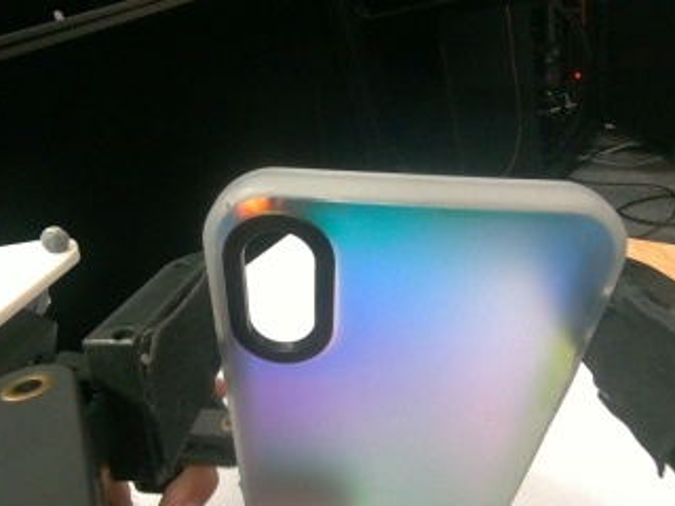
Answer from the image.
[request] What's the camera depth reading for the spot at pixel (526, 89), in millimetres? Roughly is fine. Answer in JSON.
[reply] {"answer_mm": 1393}
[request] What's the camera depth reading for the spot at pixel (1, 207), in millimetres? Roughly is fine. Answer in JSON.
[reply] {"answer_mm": 917}
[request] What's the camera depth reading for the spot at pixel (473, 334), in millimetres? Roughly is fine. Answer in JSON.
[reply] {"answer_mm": 79}
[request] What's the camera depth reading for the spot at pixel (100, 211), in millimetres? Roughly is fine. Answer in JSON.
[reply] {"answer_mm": 1052}
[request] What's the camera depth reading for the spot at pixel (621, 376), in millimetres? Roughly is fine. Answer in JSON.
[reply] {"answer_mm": 81}
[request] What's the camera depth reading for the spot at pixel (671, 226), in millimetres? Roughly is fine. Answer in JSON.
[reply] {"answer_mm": 1383}
